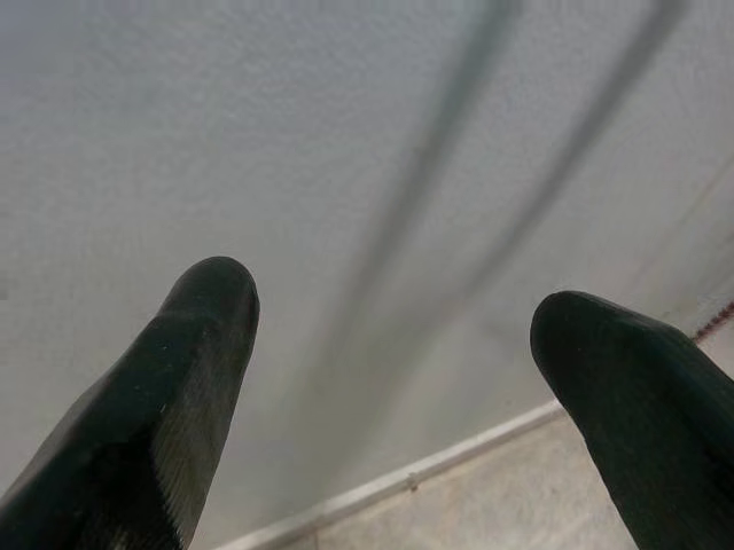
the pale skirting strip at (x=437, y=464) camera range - 73.0 centimetres.
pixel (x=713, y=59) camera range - 23.4 centimetres.
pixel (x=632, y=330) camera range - 7.6 centimetres.
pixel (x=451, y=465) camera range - 77.0 centimetres.
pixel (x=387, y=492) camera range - 71.8 centimetres.
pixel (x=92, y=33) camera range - 12.2 centimetres.
